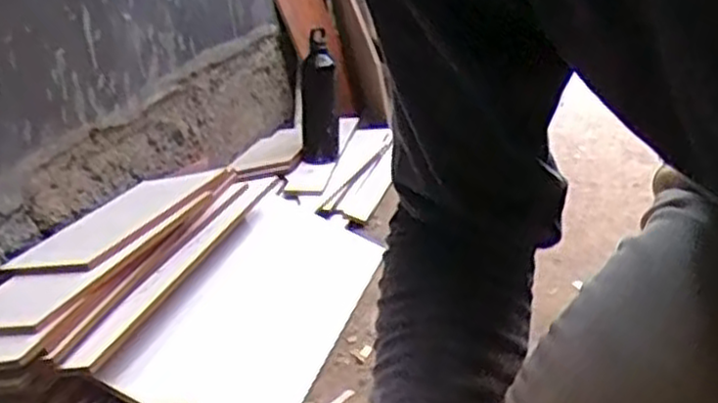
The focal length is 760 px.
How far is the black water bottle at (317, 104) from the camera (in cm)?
143.7
